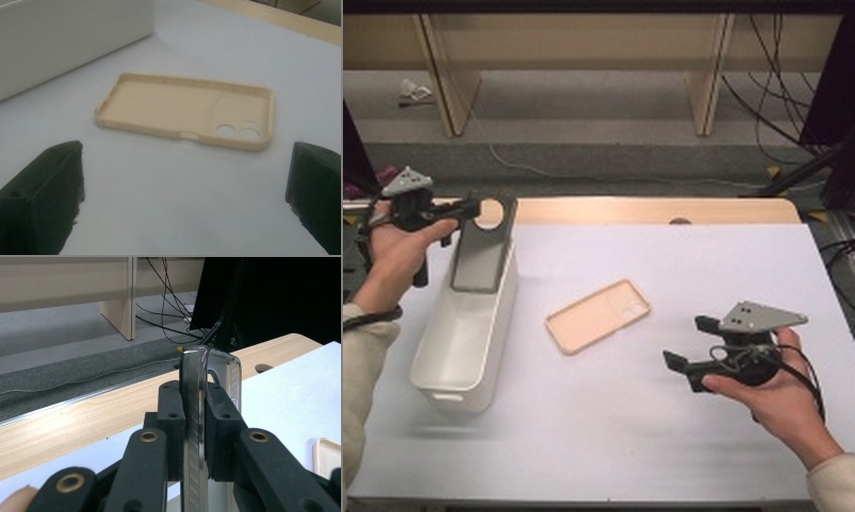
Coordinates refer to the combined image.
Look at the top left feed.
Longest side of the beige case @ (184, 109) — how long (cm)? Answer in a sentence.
Along its longest axis, the beige case @ (184, 109) measures 17.1 centimetres.
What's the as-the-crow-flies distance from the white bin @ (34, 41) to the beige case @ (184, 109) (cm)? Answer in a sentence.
The segment joining the white bin @ (34, 41) and the beige case @ (184, 109) has a length of 17.4 centimetres.
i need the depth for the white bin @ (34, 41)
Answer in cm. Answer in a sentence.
The white bin @ (34, 41) sits 29.7 centimetres from the camera.
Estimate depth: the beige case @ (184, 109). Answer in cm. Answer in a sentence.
The beige case @ (184, 109) is at a depth of 28.4 centimetres.
